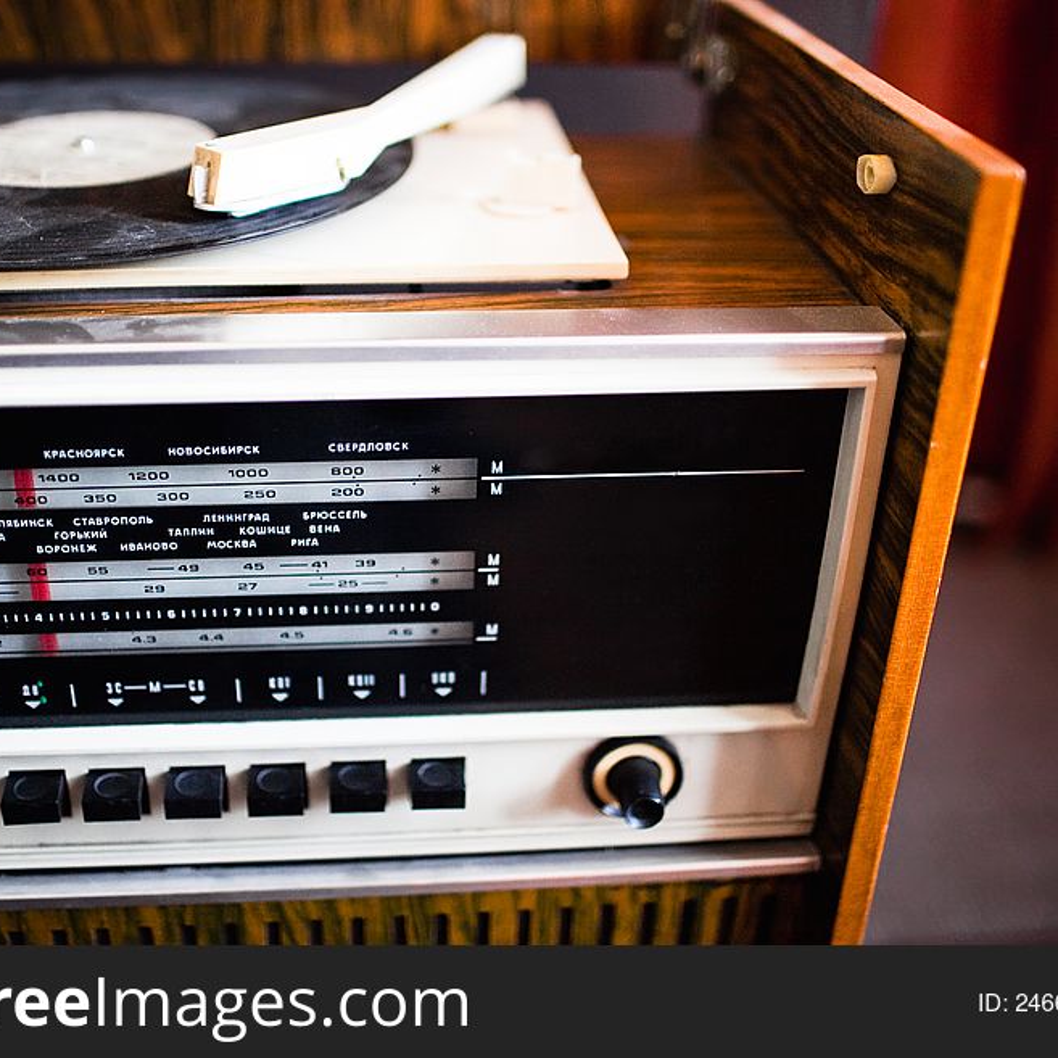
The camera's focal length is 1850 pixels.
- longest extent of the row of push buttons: 6.3 inches
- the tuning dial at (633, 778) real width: 1.2 inches
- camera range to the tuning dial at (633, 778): 25.3 inches
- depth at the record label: 27.0 inches
